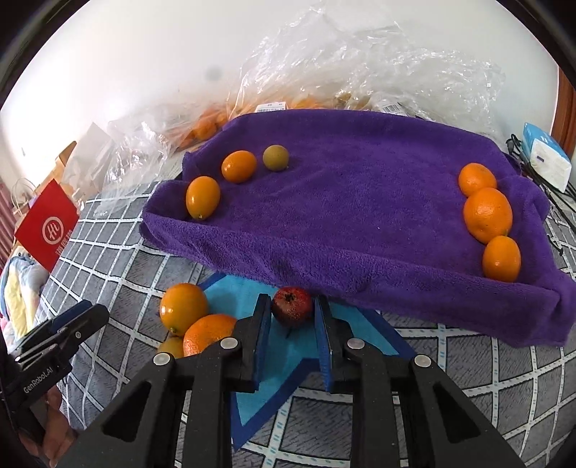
Say the depth of the spot at (379, 66).
A) 40.1 cm
B) 70.5 cm
C) 22.8 cm
D) 13.0 cm
Answer:
C) 22.8 cm
What's the camera depth reading for the spot at (349, 226)?
A) 15.4 cm
B) 9.3 cm
Answer:
A) 15.4 cm
Would you say the spot at (426, 219) or the spot at (250, 116) is farther from the camera?
A) the spot at (426, 219)
B) the spot at (250, 116)
Answer:
B) the spot at (250, 116)
The spot at (260, 76): more than 10 cm from the lens or not?
A) No
B) Yes
Answer:
B) Yes
Of the two, the spot at (377, 196) and the spot at (109, 214), which one is farther back?
A) the spot at (109, 214)
B) the spot at (377, 196)
Answer:
A) the spot at (109, 214)
